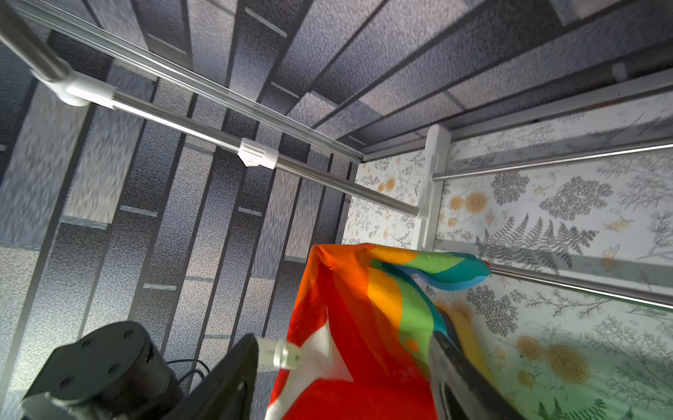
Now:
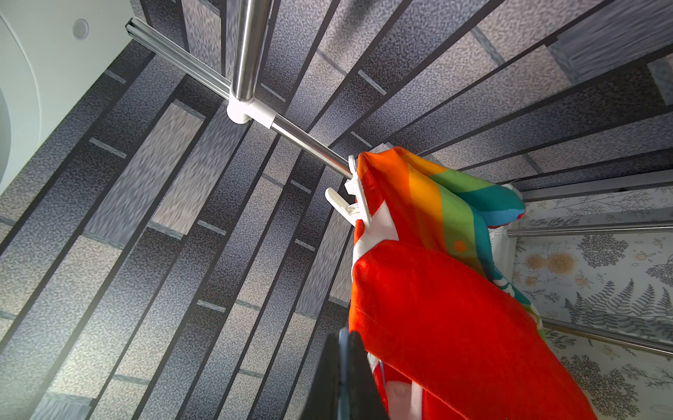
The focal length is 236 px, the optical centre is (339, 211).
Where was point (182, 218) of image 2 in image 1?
[100, 207]
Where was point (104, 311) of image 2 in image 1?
[41, 312]
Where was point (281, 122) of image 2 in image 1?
[127, 101]
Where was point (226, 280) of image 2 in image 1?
[169, 260]
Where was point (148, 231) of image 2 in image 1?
[64, 226]
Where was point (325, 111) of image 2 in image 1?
[234, 62]
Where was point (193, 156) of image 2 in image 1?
[93, 135]
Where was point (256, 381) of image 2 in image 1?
[224, 342]
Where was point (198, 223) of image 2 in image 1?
[121, 208]
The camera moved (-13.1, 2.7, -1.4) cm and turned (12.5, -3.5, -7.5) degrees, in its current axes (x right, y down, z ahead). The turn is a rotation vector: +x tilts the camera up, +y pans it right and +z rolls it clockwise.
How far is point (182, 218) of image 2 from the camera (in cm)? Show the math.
In image 1: (100, 207)
Lens distortion: small
Without the rotation = (100, 207) rotated by (-12.5, 3.5, 7.5) degrees = (125, 229)
Shift in x = 125 - 182 = -57 px
Pixels from centre = 125 - 339 = -214 px
Depth = (focal length × move right - pixels from centre × move ahead) / shift = (236 × (-13.1) - (-214) × (-1.4)) / (-57) = (-3091.6 - 299.6) / (-57) = -3391.2 / (-57) = 59.5 cm
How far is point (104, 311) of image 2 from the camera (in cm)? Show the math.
In image 1: (41, 312)
Lens distortion: small, but non-square pixels can throw off triangulation
Estimated depth ≈ 52.9 cm
